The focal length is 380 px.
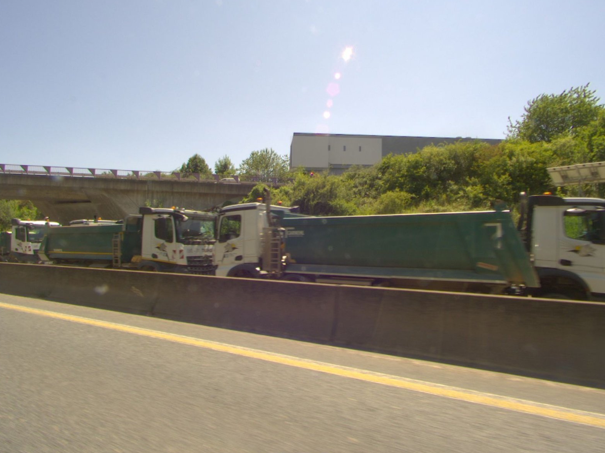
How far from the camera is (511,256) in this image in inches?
312

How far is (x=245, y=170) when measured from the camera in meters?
59.4

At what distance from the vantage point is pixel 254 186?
44374mm

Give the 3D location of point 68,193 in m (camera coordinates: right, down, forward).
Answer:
(-28.64, -3.86, 45.42)

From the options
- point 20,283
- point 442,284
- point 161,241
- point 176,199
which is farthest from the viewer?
point 176,199

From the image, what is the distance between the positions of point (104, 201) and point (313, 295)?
45.8 meters

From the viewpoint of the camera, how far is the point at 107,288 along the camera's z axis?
8.51 metres

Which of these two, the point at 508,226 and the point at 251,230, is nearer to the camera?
the point at 508,226

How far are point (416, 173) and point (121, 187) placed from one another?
32.3 m

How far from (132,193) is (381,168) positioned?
1133 inches

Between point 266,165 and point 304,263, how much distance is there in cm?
5071

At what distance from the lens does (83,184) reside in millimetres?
42392

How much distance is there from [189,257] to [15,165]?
136 feet

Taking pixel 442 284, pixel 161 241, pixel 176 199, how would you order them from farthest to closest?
pixel 176 199
pixel 161 241
pixel 442 284

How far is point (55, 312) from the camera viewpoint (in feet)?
24.9

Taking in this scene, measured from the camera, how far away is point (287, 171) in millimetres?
62031

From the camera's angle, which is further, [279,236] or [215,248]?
[215,248]

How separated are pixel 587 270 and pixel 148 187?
1661 inches

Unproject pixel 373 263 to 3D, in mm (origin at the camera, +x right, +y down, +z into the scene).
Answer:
(1747, 901, 9449)

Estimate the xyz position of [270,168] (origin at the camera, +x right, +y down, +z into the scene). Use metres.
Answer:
(-5.23, -9.21, 62.02)

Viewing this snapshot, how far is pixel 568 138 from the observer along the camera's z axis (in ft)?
117

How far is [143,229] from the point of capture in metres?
13.2
